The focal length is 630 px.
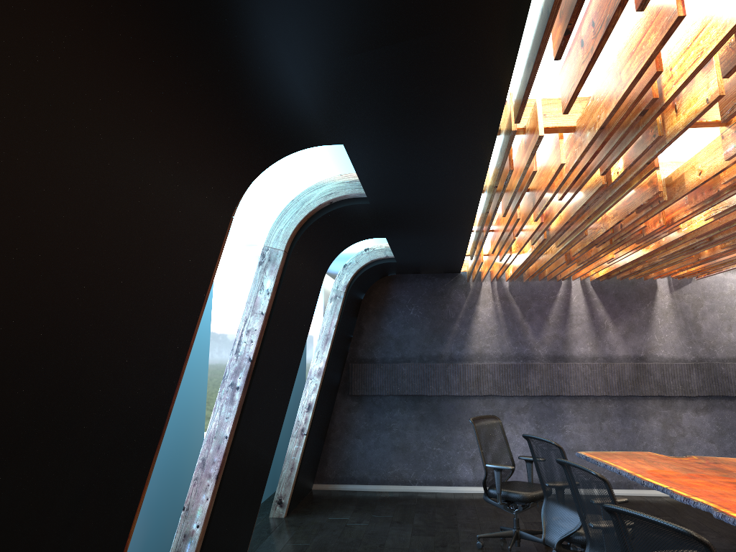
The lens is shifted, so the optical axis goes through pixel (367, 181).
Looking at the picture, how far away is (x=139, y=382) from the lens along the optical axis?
9.70ft

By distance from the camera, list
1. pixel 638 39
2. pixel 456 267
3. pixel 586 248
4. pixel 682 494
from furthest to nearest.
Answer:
pixel 456 267
pixel 586 248
pixel 682 494
pixel 638 39

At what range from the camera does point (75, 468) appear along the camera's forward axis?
8.45ft

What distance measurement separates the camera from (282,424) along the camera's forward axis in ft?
20.1

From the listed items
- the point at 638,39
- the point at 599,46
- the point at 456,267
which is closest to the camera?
the point at 599,46

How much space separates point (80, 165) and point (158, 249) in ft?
2.54

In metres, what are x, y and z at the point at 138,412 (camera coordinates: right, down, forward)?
(-1.10, 1.10, 3.02)

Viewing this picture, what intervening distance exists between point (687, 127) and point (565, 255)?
4564mm

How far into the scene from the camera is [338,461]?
9.11 metres

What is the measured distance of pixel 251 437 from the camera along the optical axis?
16.8 ft

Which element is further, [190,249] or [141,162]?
[190,249]

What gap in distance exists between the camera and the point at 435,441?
9.05 m

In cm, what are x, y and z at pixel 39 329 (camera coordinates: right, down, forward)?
(-112, 50, 214)

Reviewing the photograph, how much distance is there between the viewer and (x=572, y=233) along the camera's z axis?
225 inches

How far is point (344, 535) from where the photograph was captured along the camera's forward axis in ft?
22.1

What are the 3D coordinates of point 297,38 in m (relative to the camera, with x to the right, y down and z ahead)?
(-0.27, -0.56, 2.45)

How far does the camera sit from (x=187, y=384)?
5.93m

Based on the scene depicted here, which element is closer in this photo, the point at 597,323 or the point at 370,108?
the point at 370,108

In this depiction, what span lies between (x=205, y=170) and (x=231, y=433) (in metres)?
2.48

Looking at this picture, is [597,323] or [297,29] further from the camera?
[597,323]

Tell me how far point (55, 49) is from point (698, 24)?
225 cm

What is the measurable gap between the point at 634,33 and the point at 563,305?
7512mm

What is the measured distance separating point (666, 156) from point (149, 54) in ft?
15.9
